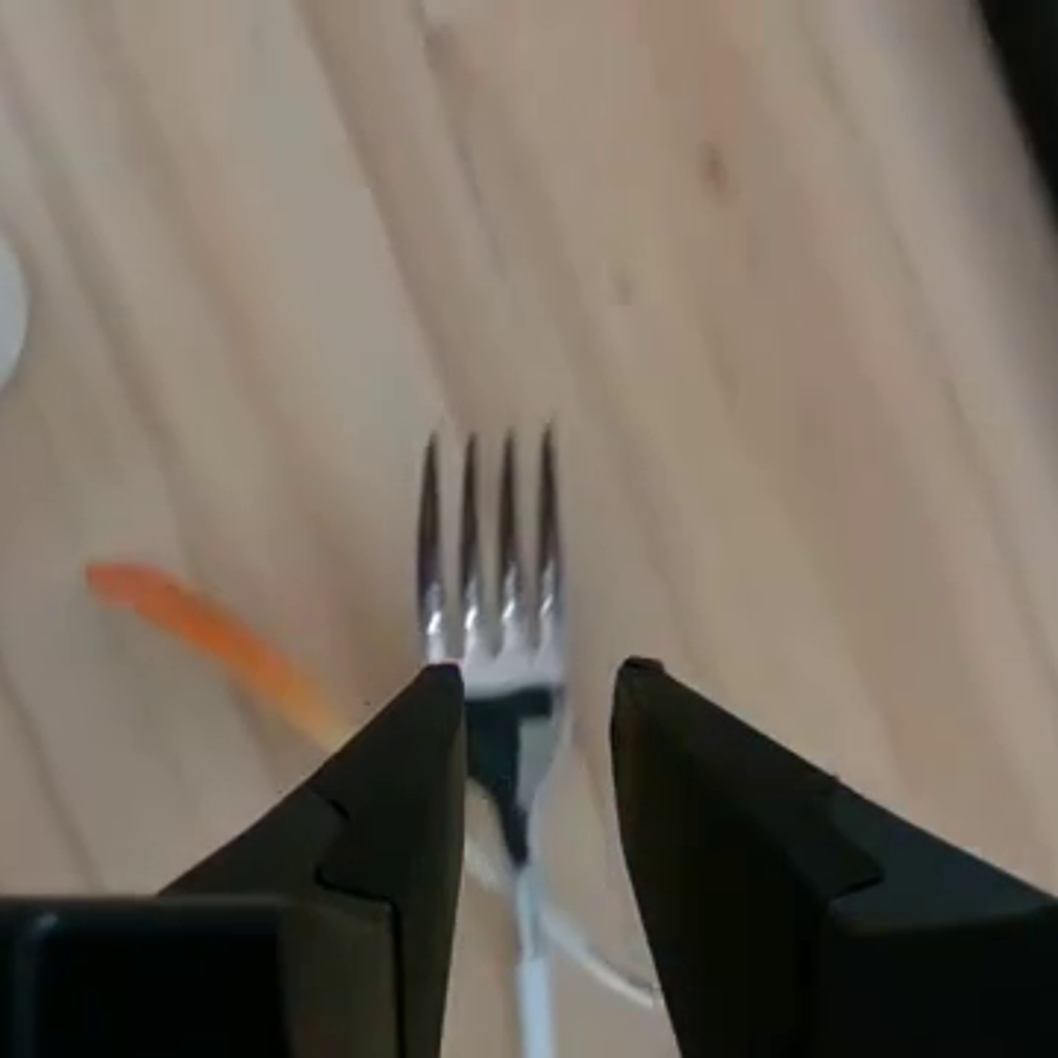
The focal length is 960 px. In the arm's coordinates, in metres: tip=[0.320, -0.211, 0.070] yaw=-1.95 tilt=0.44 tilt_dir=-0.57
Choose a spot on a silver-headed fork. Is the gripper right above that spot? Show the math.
Silver-headed fork: at (495, 639)
Going straight down, the gripper lands at: (486, 662)
Gap right in the image ≈ 0.002 m
Gap up in the image ≈ 0.004 m
Image right, in the arm's axes = (cos(yaw), sin(yaw)) = (cos(-1.95), sin(-1.95)) = (-0.370, -0.929)
Image up, in the arm's axes = (-sin(yaw), cos(yaw)) = (0.929, -0.370)
Move = gap right * image right + gap up * image up = 0.002 * (-0.370, -0.929) + 0.004 * (0.929, -0.370) = (0.003, -0.003) m
Goal = tip + move = (0.320, -0.211) + (0.003, -0.003) = (0.323, -0.214) m
Distance to move = sqrt(0.003^2 + (-0.003)^2) = 0.004 m
Lined up (within 0.02 m)? 0.004 < 0.02, so yes
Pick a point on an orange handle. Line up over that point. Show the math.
Orange handle: at (207, 636)
Going straight down, the gripper lands at: (486, 662)
Gap right in the image ≈ -0.052 m
Gap up in the image ≈ 0.004 m
Image right, in the arm's axes = (cos(yaw), sin(yaw)) = (cos(-1.95), sin(-1.95)) = (-0.370, -0.929)
Image up, in the arm's axes = (-sin(yaw), cos(yaw)) = (0.929, -0.370)
Move = gap right * image right + gap up * image up = -0.052 * (-0.370, -0.929) + 0.004 * (0.929, -0.370) = (0.023, 0.047) m
Goal = tip + move = (0.320, -0.211) + (0.023, 0.047) = (0.343, -0.164) m
Distance to move = sqrt(0.023^2 + 0.047^2) = 0.052 m
Lined up before moving (within 0.02 m)? 0.052 >= 0.02, so no
